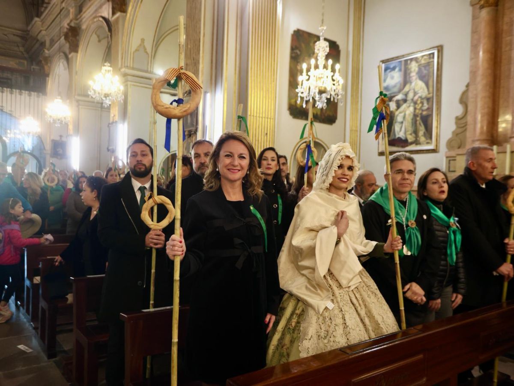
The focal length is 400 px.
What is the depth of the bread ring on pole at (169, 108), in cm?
191.7
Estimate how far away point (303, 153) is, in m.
3.851
